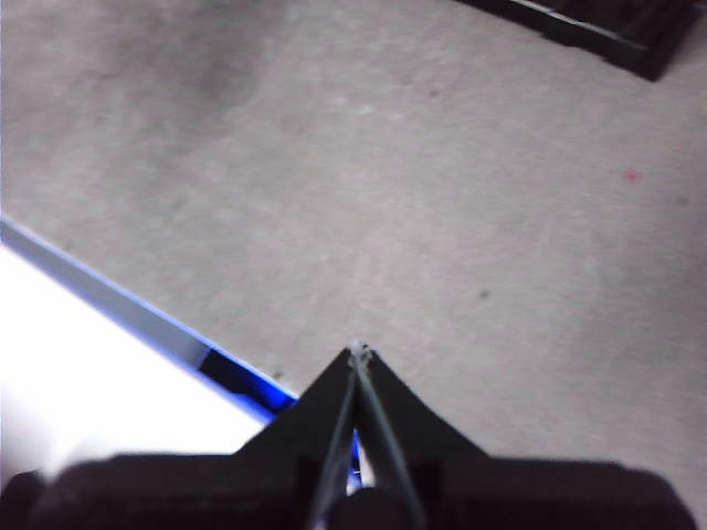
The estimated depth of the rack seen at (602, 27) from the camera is 36.1 cm.
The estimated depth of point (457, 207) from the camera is 37.5 cm.
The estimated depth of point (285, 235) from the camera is 39.5 cm.
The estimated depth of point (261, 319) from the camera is 38.4 cm.
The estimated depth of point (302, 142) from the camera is 40.8 cm.
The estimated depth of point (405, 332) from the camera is 36.3 cm.
